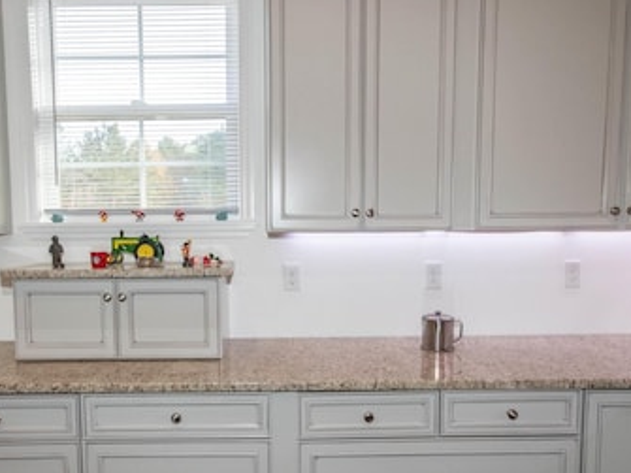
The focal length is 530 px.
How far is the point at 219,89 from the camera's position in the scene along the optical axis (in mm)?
2461

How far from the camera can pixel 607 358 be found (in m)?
2.19

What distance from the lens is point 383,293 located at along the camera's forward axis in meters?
2.50

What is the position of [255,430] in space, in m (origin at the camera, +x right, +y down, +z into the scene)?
(-0.22, 0.69, 1.85)

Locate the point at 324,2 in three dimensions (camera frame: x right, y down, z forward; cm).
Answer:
(2, -89, 212)

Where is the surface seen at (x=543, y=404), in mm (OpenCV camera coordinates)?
(792, 596, 1947)

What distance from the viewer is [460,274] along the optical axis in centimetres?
254

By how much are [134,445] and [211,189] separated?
1178mm

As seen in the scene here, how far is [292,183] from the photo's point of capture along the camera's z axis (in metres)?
2.14

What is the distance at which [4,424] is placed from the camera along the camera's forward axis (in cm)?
176

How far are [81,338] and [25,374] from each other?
25 centimetres

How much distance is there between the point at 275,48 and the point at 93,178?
1040 millimetres

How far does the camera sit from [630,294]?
2625 millimetres

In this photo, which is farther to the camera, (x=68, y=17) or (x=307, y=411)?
(x=68, y=17)

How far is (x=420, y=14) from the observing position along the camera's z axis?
215cm

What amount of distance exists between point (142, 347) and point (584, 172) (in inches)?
74.2

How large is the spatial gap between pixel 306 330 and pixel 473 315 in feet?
2.56

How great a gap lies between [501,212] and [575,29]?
75cm

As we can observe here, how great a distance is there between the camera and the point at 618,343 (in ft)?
8.01

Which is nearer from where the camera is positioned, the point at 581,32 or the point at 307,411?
the point at 307,411

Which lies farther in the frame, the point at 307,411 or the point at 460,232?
the point at 460,232
